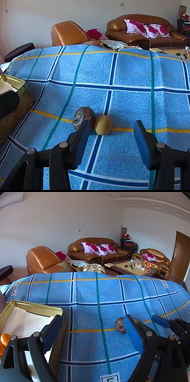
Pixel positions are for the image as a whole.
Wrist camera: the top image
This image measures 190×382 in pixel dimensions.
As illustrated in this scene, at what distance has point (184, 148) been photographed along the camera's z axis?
0.11 metres

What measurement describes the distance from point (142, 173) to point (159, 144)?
0.07m

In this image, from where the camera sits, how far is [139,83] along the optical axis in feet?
0.65

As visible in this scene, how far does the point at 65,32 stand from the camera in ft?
3.48

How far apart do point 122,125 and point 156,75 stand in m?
0.12

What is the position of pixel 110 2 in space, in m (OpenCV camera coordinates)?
(0.244, -2.059, 1.890)

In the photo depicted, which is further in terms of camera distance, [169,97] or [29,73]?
[29,73]

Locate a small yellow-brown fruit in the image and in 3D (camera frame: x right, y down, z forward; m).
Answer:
(103, 125), at (0.011, 0.041, 0.153)

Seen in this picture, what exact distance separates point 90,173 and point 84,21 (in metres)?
2.55

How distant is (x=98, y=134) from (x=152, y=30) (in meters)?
2.50

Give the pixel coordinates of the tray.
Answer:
(11, 80)

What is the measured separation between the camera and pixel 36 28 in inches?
71.44

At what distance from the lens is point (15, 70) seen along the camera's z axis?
12.55 inches

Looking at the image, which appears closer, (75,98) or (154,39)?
(75,98)

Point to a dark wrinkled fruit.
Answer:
[84, 117]

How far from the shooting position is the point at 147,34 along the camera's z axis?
1857 mm

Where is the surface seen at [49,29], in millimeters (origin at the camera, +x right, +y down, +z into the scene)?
(-981, -1309, 1930)

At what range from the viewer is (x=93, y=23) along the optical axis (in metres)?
2.14

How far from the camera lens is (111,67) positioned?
0.22 m

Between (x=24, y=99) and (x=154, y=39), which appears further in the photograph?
(x=154, y=39)
